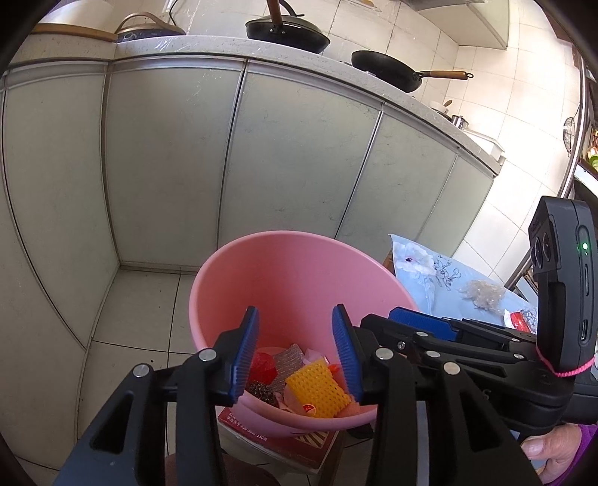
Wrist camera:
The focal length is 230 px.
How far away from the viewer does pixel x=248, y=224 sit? 696 mm.
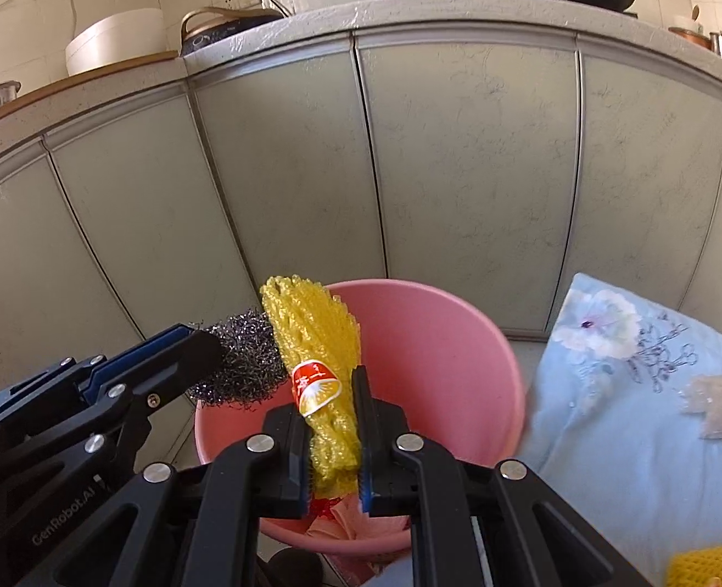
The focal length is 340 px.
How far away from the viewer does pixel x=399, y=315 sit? 300 mm.
